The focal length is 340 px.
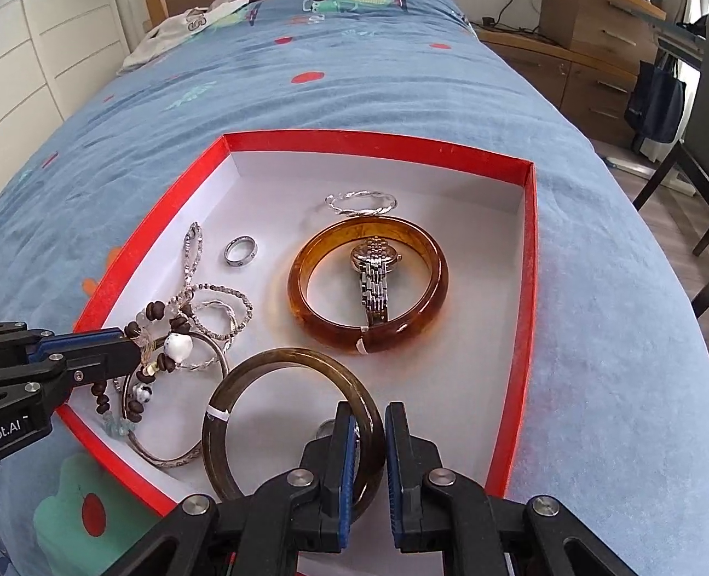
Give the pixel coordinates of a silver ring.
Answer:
(240, 251)

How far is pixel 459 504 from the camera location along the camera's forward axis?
6.2 centimetres

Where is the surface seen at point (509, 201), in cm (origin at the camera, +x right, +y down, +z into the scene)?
(8.5, -5.0, 17.0)

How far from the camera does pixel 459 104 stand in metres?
0.285

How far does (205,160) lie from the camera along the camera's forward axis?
0.203 metres

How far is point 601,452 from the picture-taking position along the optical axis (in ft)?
0.326

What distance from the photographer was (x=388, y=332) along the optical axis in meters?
0.138

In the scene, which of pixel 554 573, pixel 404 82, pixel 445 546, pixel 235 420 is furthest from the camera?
pixel 404 82

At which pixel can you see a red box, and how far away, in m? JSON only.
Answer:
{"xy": [523, 303], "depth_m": 0.117}

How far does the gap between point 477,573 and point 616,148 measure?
1.872m

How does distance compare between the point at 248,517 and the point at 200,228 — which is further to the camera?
the point at 200,228

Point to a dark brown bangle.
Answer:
[261, 368]

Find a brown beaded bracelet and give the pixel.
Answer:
[165, 341]

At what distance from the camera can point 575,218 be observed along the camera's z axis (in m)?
0.183

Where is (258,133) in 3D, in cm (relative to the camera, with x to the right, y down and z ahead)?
(-6.4, -10.5, 20.5)

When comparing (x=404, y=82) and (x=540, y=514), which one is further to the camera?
(x=404, y=82)

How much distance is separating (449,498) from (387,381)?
0.071m

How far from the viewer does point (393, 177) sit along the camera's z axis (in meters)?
0.195

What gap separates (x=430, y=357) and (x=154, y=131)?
1.409 ft

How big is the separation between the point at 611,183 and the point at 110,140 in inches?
24.73

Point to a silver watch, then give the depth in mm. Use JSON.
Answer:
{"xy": [378, 275], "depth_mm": 154}

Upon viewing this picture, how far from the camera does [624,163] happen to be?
1.099 m
